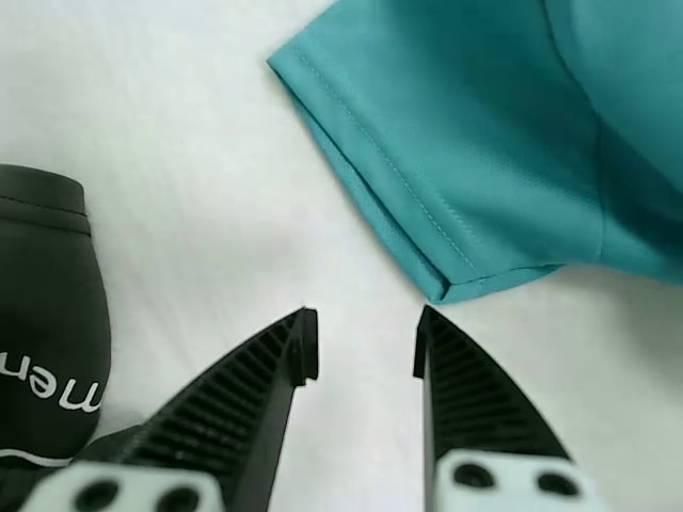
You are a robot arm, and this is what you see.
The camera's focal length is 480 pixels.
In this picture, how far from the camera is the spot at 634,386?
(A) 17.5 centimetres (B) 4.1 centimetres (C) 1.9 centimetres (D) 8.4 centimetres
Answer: (A) 17.5 centimetres
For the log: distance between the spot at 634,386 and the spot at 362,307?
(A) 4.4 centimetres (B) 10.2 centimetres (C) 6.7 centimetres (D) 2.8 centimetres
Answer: (B) 10.2 centimetres
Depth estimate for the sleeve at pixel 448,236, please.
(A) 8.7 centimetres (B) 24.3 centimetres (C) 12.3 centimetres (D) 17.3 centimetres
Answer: (D) 17.3 centimetres
